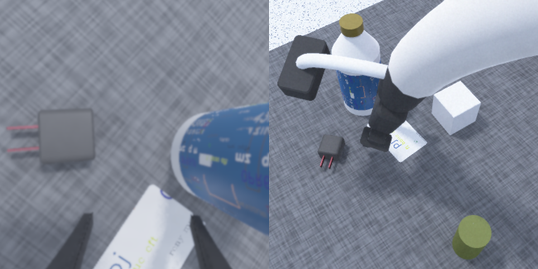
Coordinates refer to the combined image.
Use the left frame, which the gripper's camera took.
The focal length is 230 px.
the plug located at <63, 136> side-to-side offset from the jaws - left: 4 cm
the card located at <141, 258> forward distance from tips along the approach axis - 1 cm
